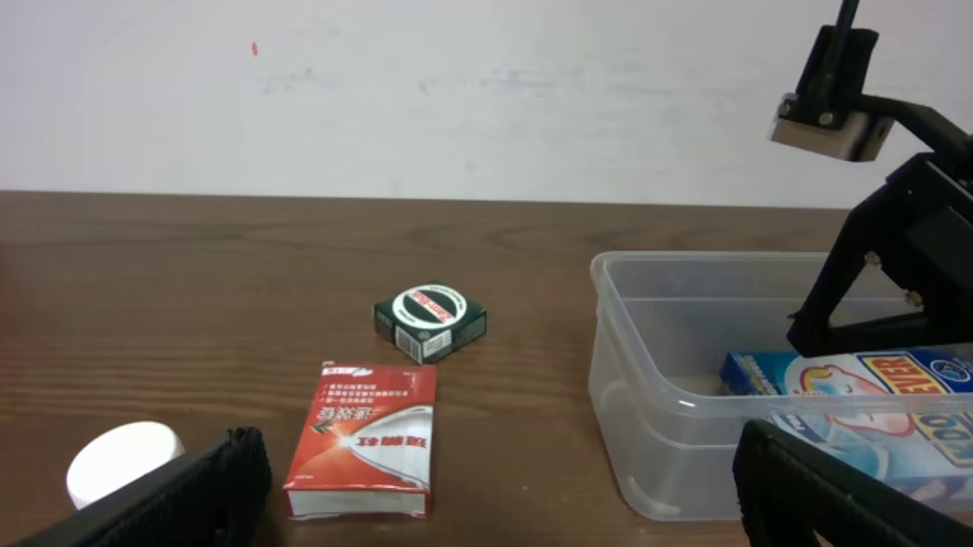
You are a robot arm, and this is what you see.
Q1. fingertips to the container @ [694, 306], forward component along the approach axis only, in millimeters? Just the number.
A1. 218

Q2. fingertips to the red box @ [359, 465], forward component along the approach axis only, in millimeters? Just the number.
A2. 111

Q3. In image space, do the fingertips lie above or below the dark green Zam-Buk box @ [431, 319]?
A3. below

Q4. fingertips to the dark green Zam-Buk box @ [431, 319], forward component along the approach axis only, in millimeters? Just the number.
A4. 240

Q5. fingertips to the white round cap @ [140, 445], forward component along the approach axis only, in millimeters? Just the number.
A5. 52

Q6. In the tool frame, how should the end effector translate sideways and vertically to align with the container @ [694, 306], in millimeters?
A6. right by 136 / down by 92

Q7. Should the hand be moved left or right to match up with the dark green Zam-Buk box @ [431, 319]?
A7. left

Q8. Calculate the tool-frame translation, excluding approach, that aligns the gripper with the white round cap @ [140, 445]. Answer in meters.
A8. left by 0.12 / down by 0.05

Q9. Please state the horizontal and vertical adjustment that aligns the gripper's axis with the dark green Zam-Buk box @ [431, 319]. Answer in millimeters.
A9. left by 44 / down by 117

